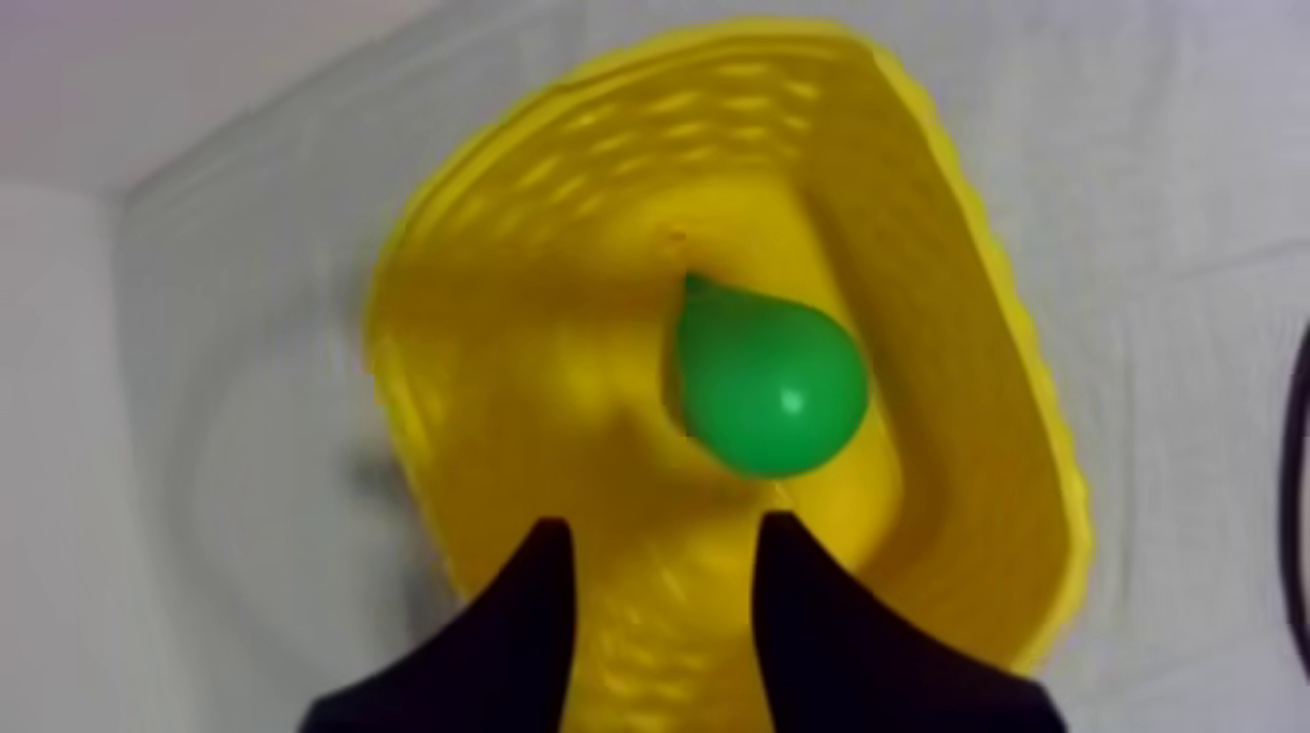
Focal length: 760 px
What gripper opening do I need for the pear? Roughly is fine. Write numbers in words. Seven centimetres.
I'd like the distance from the camera to the pear. Roughly is fine. Write numbers in words. Twenty-five centimetres.
